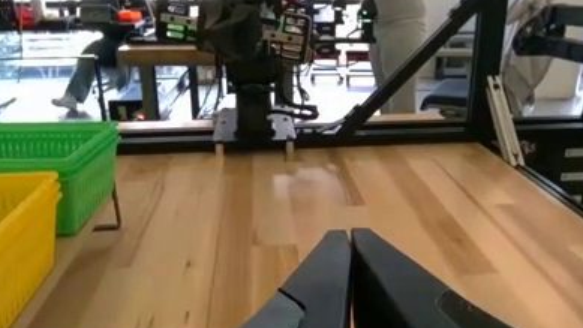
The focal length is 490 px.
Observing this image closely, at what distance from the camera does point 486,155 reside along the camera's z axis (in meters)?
0.736

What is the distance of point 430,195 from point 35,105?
3614 mm

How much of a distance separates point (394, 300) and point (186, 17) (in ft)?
1.917

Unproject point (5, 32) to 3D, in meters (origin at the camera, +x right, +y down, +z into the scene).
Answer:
(-2.054, -0.948, 3.507)

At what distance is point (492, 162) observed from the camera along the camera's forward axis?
707 mm

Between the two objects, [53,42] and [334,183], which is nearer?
[334,183]

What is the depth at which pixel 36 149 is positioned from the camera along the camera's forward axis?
1.575 feet

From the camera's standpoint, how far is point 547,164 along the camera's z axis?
2.746 feet

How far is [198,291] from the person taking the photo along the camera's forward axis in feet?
1.360

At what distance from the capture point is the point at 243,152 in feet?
2.500

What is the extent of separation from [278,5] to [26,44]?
12.040 ft

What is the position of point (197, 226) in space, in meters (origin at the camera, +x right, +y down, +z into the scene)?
(-0.102, 0.068, 0.526)

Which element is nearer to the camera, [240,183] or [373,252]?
[373,252]

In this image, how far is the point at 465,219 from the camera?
535 mm

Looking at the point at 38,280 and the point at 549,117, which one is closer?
the point at 38,280

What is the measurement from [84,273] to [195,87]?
297.6 centimetres

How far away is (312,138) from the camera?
0.778 m

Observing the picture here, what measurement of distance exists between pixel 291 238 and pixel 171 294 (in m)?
0.138

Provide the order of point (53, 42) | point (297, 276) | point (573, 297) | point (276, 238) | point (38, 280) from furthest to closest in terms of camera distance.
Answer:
1. point (53, 42)
2. point (276, 238)
3. point (573, 297)
4. point (38, 280)
5. point (297, 276)

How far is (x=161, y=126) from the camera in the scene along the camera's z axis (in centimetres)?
83.5

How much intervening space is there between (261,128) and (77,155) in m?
0.403

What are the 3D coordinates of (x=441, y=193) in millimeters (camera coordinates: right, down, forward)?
(187, 37, 602)

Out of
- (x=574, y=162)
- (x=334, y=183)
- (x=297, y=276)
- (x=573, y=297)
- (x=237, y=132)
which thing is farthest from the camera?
(x=574, y=162)
